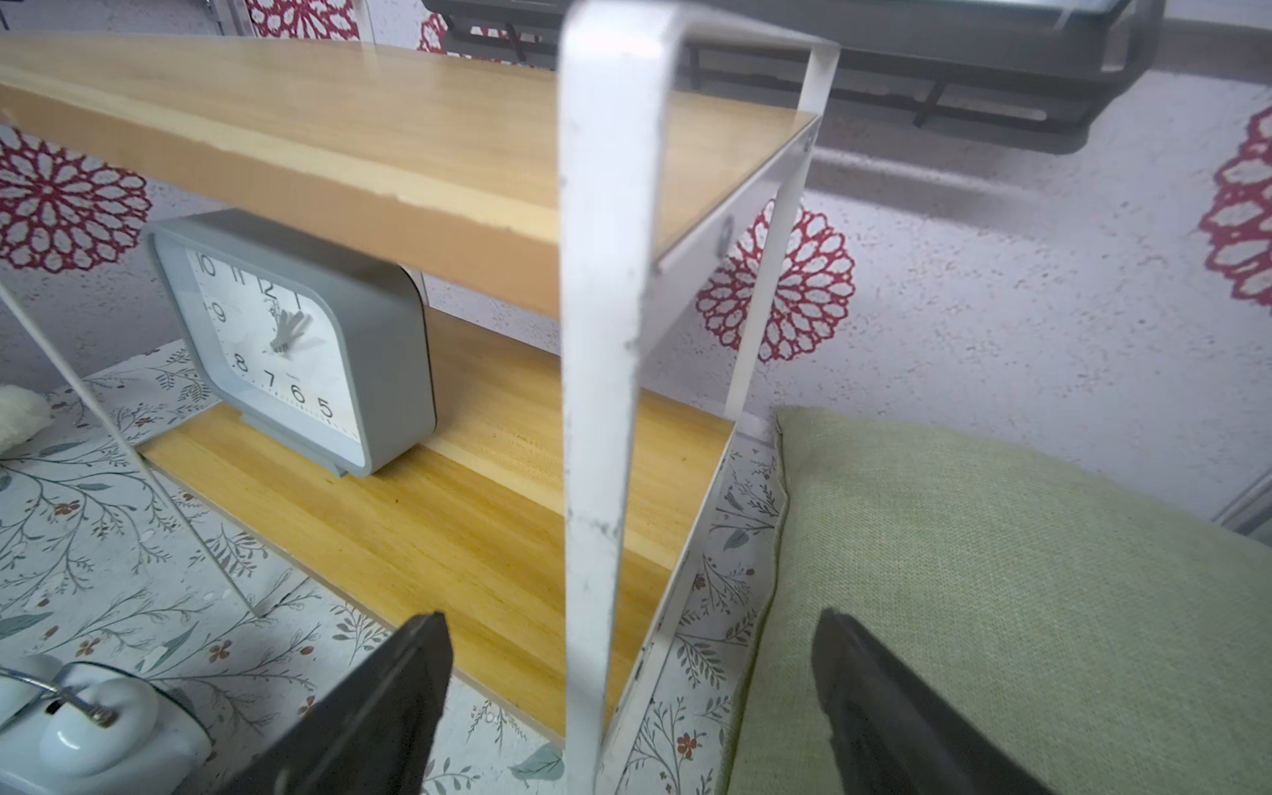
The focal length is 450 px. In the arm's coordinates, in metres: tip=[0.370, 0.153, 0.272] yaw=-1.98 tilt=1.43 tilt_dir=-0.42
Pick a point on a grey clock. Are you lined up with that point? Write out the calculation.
Grey clock: pixel (302, 318)
Where the gripper would land if lowered straight down: (633, 642)
Error right in the image ≈ -0.160 m
Error up in the image ≈ 0.143 m
Image right, in the arm's axes = (cos(yaw), sin(yaw)) = (cos(-1.98), sin(-1.98)) = (-0.398, -0.917)
Image up, in the arm's axes = (-sin(yaw), cos(yaw)) = (0.917, -0.398)
Move = error right * image right + error up * image up = -0.160 * (-0.398, -0.917) + 0.143 * (0.917, -0.398) = (0.195, 0.090) m
New position = tip + move = (0.370, 0.153) + (0.195, 0.090) = (0.565, 0.243) m
Length of the move = sqrt(0.195^2 + 0.090^2) = 0.215 m
Lined up (within 0.02 m)? 0.215 >= 0.02, so no
